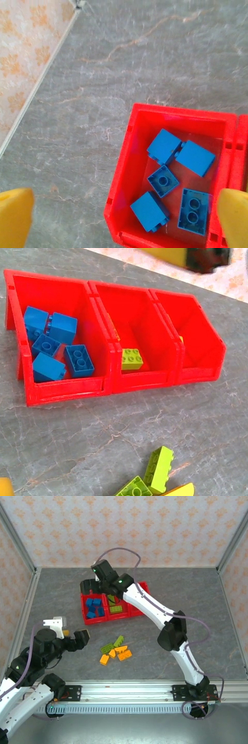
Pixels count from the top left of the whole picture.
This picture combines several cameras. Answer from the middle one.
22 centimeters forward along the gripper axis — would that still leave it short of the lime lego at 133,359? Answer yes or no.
Yes
